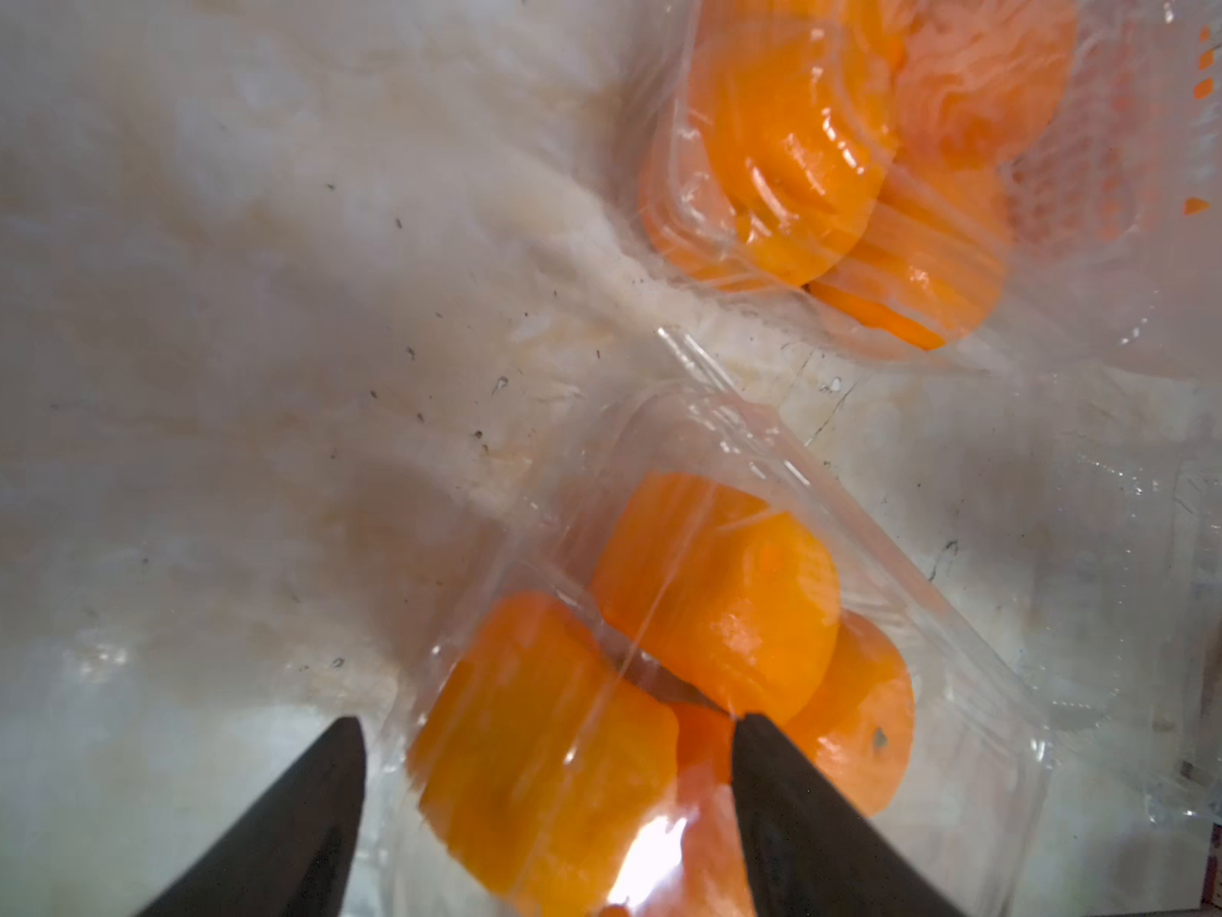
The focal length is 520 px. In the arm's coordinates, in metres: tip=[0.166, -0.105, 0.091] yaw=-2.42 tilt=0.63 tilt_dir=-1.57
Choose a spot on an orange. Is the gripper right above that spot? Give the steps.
Orange: at (544, 753)
Where the gripper would land: (439, 614)
Offset right in the picture ≈ 0.010 m
Offset up in the picture ≈ -0.016 m
Picture right, in the arm's axes = (cos(yaw), sin(yaw)) = (cos(-2.42), sin(-2.42)) = (-0.751, -0.661)
Picture up, in the arm's axes = (-sin(yaw), cos(yaw)) = (0.661, -0.751)
Move = offset right * picture right + offset up * picture up = 0.010 * (-0.751, -0.661) + (-0.016) * (0.661, -0.751) = (-0.018, 0.005) m
Target = tip + move = (0.166, -0.105) + (-0.018, 0.005) = (0.148, -0.100) m
Distance to move = sqrt((-0.018)^2 + 0.005^2) = 0.019 m
Lined up (within 0.02 m)? 0.019 < 0.02, so yes
